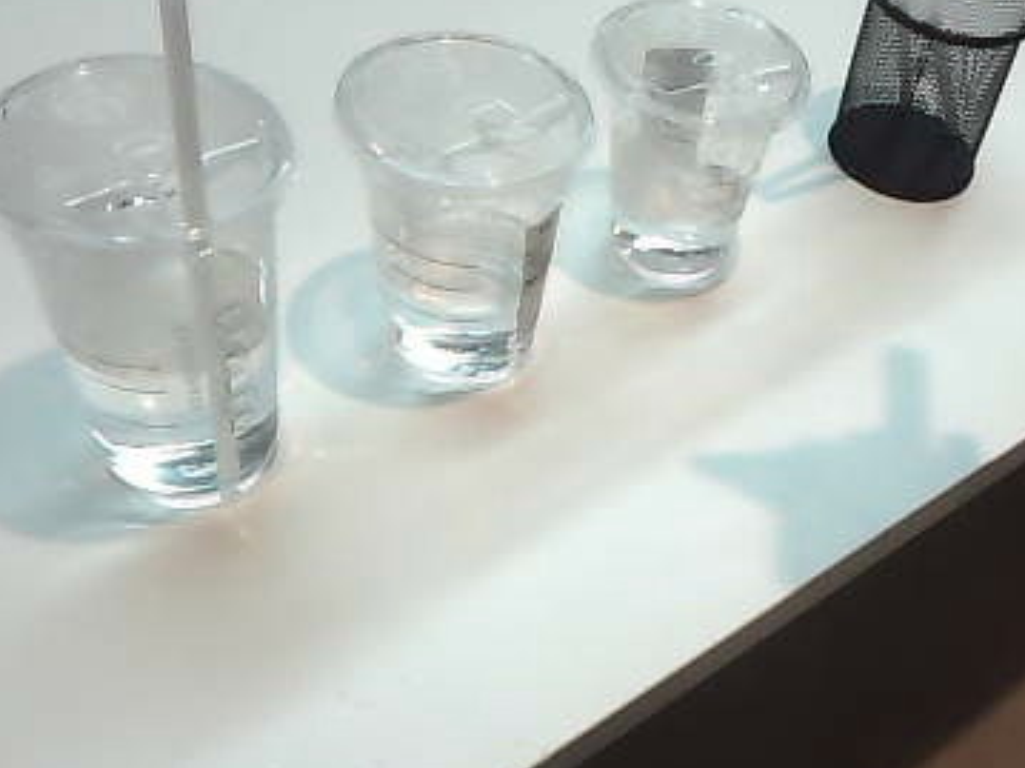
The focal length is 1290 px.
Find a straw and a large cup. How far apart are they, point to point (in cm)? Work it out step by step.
Straw: pixel (206, 358), depth ~ 44.8 cm
Large cup: pixel (67, 155), depth ~ 40.5 cm
Offset in the image plane ~ 6.4 cm
Depth offset = 44.8 - 40.5 = 4.3 cm
Straight-line distance = sqrt(offset in the image plane**2 + depth offset**2) = sqrt(6.4**2 + 4.3**2) = 7.7 cm
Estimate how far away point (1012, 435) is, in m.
0.61
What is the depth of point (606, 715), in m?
0.48
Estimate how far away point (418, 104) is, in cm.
48.5
